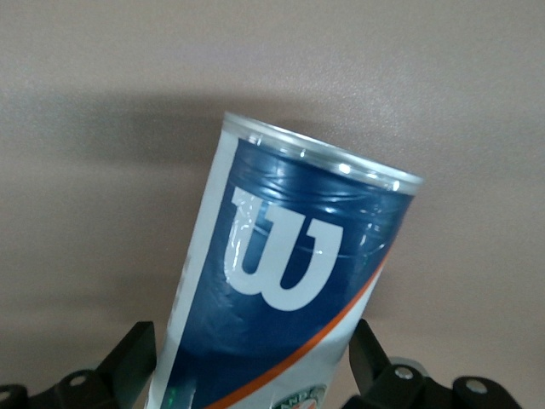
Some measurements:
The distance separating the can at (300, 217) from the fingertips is 8.9 cm.
